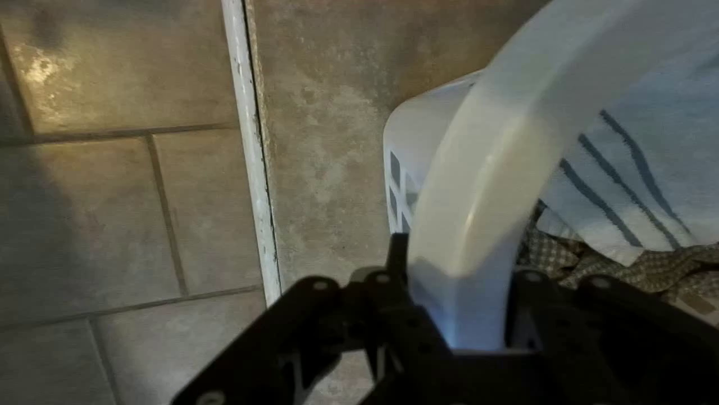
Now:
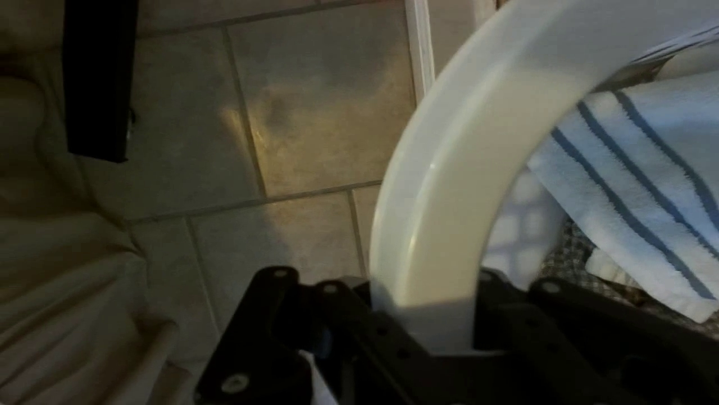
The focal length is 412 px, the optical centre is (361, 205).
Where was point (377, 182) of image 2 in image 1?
[188, 128]
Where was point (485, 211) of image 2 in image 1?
moved
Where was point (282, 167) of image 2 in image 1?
[55, 98]
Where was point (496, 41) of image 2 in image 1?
moved
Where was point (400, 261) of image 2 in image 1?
moved
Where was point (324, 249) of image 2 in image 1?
[119, 204]
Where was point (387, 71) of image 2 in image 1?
out of view
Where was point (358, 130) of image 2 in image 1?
[157, 62]
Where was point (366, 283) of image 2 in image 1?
on the gripper
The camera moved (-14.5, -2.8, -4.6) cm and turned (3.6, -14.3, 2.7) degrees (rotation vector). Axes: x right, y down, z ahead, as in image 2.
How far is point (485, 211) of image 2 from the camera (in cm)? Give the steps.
In image 1: it moved, so can't triangulate
Estimated depth ≈ 10.6 cm
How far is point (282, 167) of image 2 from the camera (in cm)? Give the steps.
In image 1: (55, 98)
Lens distortion: small
With the camera's turn undone = (55, 98) rotated by (-3.6, 14.3, -2.7) degrees = (191, 148)
Parallax in x = 191 − 282 = -91 px
Pixels from centre = 191 − 361 = -170 px
Depth = (focal length × move right − pixels from centre × move ahead) ÷ parallax = (412 × (-14.5) − (-170) × (-4.6)) ÷ (-91) = (-5974 − 782) ÷ (-91) = -6756 ÷ (-91) = 74.2 cm
